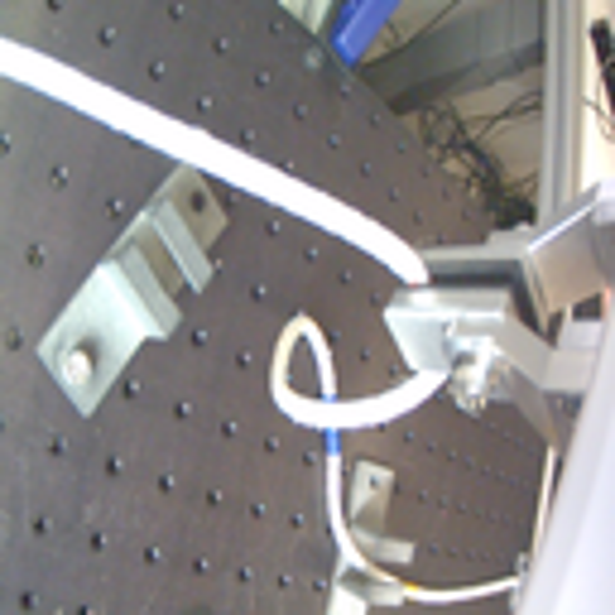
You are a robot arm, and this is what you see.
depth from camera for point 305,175 Roughly 0.250 meters
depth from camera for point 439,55 Roughly 0.839 meters
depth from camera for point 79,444 Roughly 0.181 meters
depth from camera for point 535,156 Roughly 1.475 meters
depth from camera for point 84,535 Roughly 0.181 meters
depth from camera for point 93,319 Roughly 0.182 meters
